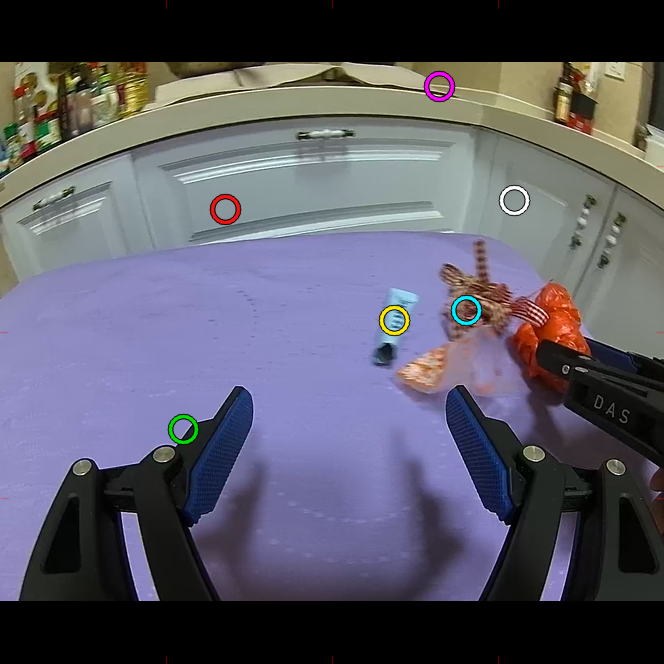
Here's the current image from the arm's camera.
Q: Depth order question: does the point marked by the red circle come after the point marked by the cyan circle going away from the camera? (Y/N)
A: Y
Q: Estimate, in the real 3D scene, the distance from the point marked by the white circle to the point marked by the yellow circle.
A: 628 mm
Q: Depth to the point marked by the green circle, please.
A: 174 mm
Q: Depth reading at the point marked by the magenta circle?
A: 803 mm
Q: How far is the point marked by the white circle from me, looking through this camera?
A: 606 mm
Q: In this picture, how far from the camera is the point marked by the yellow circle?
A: 218 mm
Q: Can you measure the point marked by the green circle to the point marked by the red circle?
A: 545 mm
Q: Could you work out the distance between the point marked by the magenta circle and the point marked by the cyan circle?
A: 1061 mm
